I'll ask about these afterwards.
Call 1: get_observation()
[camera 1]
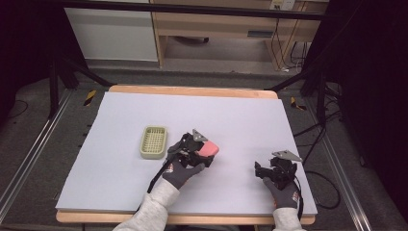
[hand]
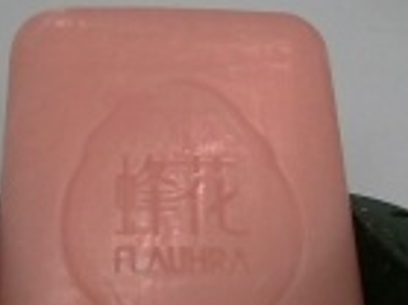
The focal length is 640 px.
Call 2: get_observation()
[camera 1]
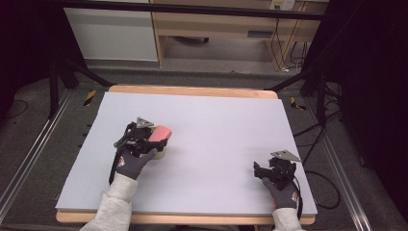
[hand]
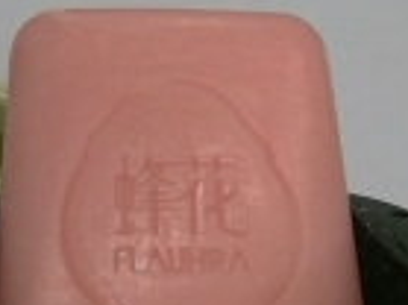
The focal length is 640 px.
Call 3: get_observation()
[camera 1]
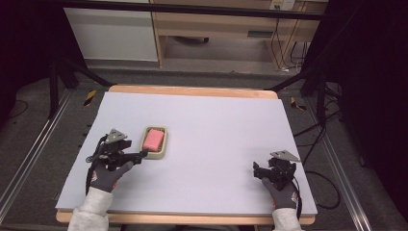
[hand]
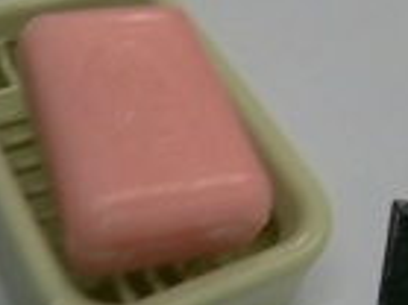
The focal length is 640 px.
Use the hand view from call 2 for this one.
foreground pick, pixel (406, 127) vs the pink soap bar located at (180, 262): pink soap bar located at (180, 262)
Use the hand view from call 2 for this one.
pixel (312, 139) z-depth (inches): 3.6
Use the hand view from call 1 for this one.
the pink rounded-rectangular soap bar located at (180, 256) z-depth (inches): 3.2
